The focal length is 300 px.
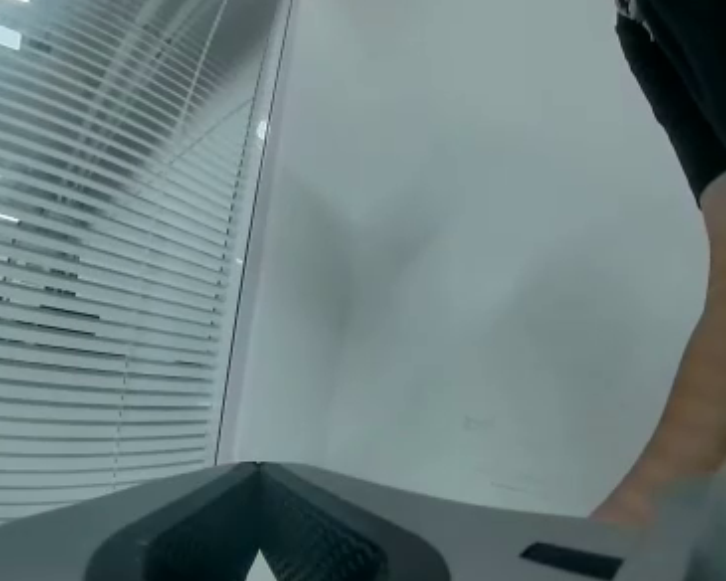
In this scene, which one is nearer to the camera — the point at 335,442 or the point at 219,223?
the point at 219,223

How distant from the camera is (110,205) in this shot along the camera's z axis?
0.301 metres

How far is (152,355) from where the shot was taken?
13.55 inches

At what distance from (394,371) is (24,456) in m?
0.623

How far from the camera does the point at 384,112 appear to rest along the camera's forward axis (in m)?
0.740

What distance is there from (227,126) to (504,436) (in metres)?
0.736

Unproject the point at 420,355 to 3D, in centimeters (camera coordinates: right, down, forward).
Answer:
(11.3, 12.2, 58.5)

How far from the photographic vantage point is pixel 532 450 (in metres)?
0.464

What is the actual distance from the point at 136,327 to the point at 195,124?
0.358m

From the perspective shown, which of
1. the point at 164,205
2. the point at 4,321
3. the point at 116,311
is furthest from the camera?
the point at 164,205

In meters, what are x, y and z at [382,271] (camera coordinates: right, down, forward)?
(0.043, -0.040, 0.661)

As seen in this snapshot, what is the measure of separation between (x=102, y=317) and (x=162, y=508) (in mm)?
365

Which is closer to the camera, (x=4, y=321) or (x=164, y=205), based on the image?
(x=4, y=321)

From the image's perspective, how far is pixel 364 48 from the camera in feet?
2.683

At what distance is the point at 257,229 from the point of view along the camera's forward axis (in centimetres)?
50.7

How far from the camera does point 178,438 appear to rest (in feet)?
1.194

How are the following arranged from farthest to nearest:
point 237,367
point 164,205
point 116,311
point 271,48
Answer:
point 271,48, point 237,367, point 164,205, point 116,311

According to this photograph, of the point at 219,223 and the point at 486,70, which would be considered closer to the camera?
the point at 219,223

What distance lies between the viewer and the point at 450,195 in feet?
2.038

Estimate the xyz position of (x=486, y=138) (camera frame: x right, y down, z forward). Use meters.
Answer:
(0.265, -0.309, 0.607)

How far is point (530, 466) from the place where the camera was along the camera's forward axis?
0.460m

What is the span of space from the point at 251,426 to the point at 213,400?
8.5 centimetres

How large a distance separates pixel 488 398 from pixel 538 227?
30.5 cm
